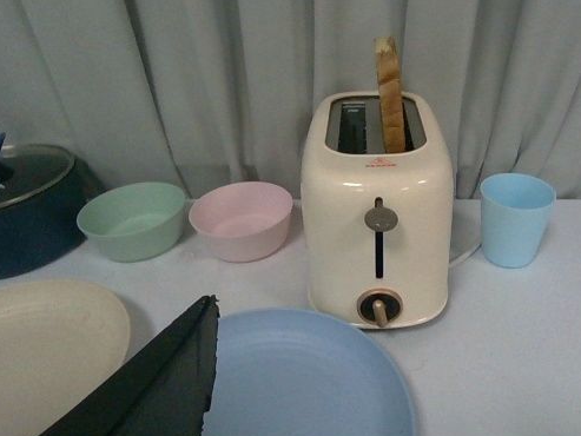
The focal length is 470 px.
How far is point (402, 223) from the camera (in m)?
0.368
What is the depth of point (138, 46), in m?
0.535
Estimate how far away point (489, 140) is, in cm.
57.0
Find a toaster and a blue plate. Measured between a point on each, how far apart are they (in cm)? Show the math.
Toaster: at (342, 217), depth ≈ 36.9 cm
Blue plate: at (306, 389), depth ≈ 37.8 cm
Difference across the image ≈ 14.3 cm
Depth difference = 37.8 − 36.9 = 0.9 cm
Straight-line distance = √(difference across the image² + depth difference²) = √(14.3² + 0.9²) = 14.3 cm
